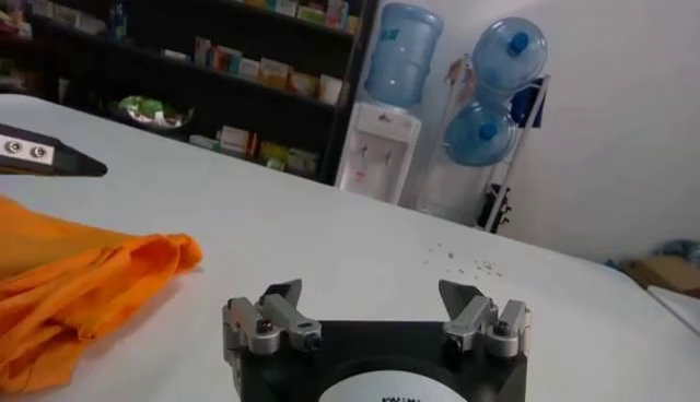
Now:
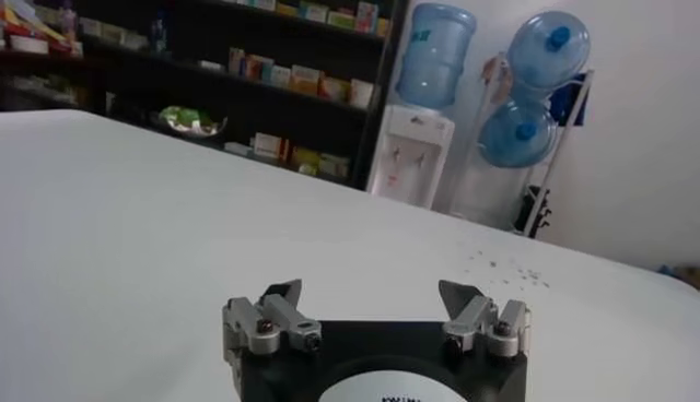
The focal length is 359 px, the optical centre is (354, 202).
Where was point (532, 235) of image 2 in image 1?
[493, 231]
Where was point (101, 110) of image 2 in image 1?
[53, 97]
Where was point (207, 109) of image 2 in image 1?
[170, 100]
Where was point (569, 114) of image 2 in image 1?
[528, 116]
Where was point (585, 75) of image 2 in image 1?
[543, 80]
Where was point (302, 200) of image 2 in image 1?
[270, 194]
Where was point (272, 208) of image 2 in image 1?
[241, 201]
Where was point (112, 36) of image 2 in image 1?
[65, 19]
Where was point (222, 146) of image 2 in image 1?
[187, 139]
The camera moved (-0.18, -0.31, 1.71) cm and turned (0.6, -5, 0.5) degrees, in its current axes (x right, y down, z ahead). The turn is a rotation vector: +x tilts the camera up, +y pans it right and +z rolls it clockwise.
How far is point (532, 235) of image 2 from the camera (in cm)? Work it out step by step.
In image 1: (493, 231)
Lens distortion: small
Corrected for the turn = (493, 231) rotated by (-0.6, 5, -0.5) degrees = (531, 235)
Parallax in x = 531 − 532 = -1 px, too small to triangulate
Estimated depth ≈ 176.9 cm
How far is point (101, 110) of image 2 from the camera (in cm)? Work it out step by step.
In image 1: (53, 97)
Lens distortion: small
Corrected for the turn = (53, 97) rotated by (-0.6, 5, -0.5) degrees = (103, 110)
Parallax in x = 103 − 101 = 2 px, too small to triangulate
Estimated depth ≈ 179.7 cm
